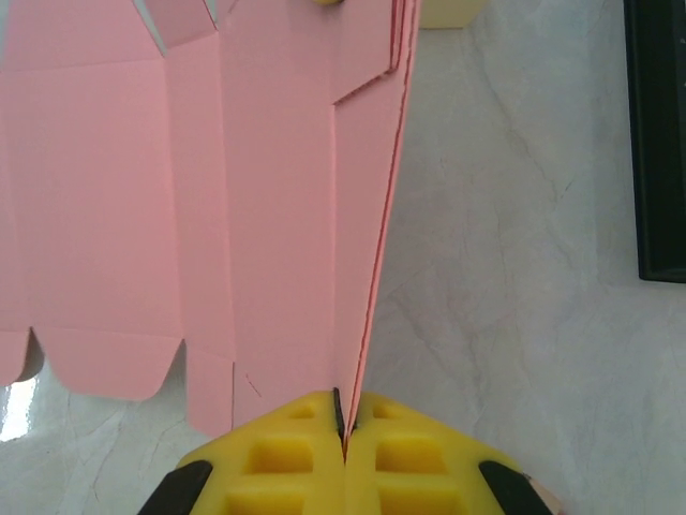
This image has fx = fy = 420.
> How far back from the lens is pixel (173, 343) (millimeters)? A rough figure will do.
Depth: 227 millimeters.
> How far back from the lens is pixel (386, 429) (millimeters)? A rough figure will do.
It's about 72 millimeters away.
> How far back from the lens is pixel (85, 178) (millimeters)? A rough figure will do.
I'd estimate 220 millimeters.
> Report the point-to-point distance between pixel (175, 167) and pixel (142, 176). (in millimeters) A rough figure will do.
Approximately 20 millimeters.
